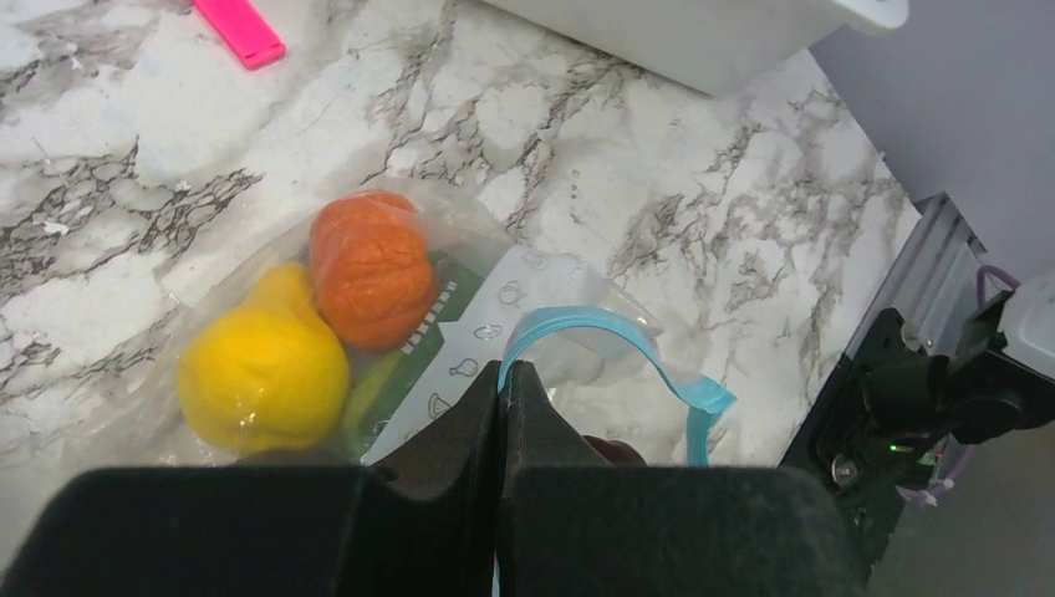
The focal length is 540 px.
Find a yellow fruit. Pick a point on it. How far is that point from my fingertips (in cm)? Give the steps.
Where the fingertips would meet: at (505, 372), depth: about 14.9 cm
Yellow fruit: at (261, 370), depth: about 20.0 cm
Ahead = object depth - fingertip depth = 20.0 - 14.9 = 5.1 cm
Right of the fingertips: about -9.4 cm
Down from the fingertips: about 0.6 cm
Total distance = sqrt(ahead^2 + right^2 + down^2) = sqrt(5.1^2 + (-9.4)^2 + 0.6^2) = 10.7 cm
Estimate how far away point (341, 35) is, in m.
0.332
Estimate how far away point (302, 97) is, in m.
0.312
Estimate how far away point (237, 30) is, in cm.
29.8
